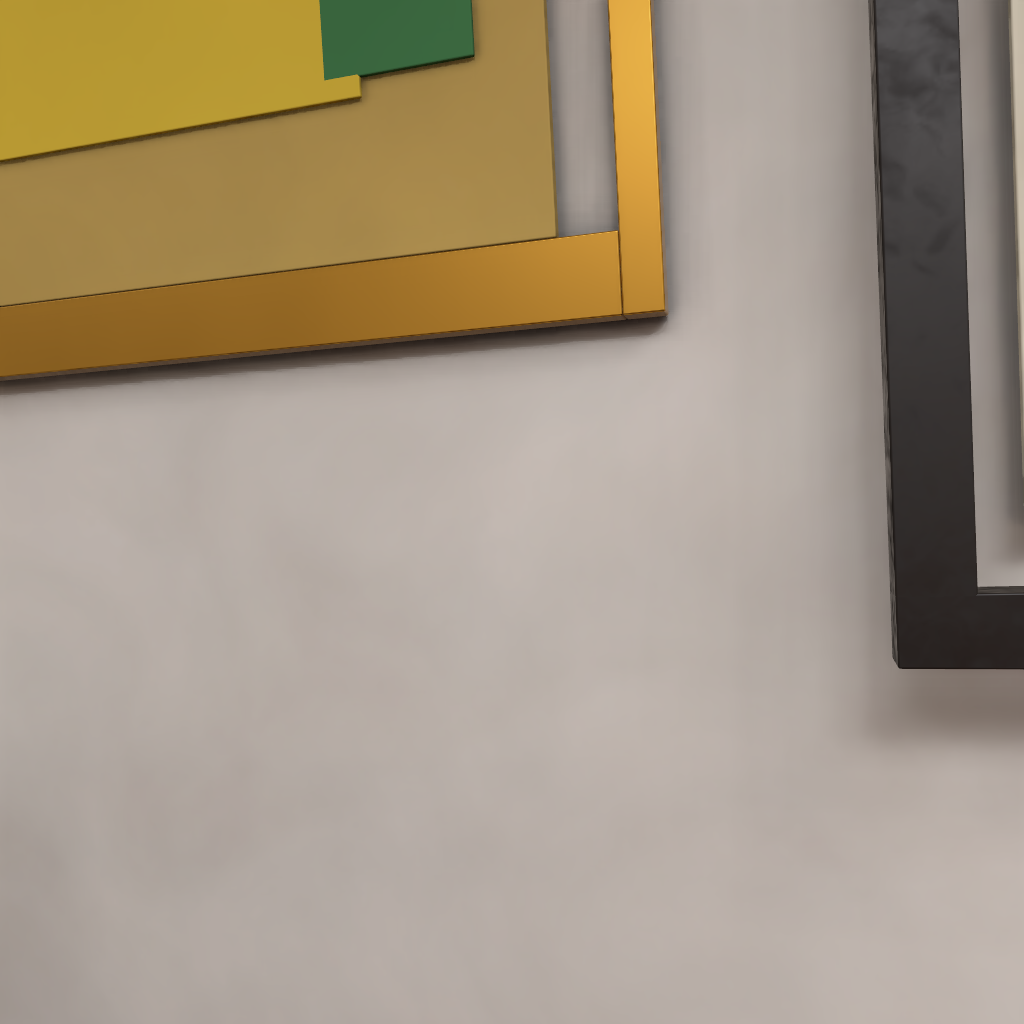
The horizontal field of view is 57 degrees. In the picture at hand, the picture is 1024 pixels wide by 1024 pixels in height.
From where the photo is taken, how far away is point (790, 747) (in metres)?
0.888

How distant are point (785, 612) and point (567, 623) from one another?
8.33 inches

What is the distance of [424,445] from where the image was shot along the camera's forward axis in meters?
0.971

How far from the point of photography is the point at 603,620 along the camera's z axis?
0.930m

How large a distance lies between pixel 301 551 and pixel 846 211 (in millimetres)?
642

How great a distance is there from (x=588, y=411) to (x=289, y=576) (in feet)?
1.232

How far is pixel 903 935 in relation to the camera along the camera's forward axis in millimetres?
870

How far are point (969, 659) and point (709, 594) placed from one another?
9.50 inches

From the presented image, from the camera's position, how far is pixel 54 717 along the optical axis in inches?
44.07

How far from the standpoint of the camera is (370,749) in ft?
3.307

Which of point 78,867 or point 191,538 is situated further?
point 78,867

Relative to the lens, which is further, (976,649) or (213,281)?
(213,281)

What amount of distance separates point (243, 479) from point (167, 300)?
8.21 inches

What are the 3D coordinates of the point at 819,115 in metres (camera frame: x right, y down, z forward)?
(0.280, -0.360, 0.848)

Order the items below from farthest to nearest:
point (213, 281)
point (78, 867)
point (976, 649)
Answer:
point (78, 867) > point (213, 281) > point (976, 649)

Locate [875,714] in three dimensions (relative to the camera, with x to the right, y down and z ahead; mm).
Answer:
(337, 188, 865)

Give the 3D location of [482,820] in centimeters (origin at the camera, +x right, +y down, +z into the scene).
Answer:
(-3.1, 32.3, 97.7)

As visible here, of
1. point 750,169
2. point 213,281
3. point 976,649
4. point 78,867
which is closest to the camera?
point 976,649

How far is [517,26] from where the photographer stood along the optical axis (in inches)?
34.98

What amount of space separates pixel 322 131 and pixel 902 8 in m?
0.545

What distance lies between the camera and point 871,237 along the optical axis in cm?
84.2

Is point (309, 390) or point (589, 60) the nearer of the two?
point (589, 60)

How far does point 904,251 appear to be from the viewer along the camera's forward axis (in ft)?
2.380
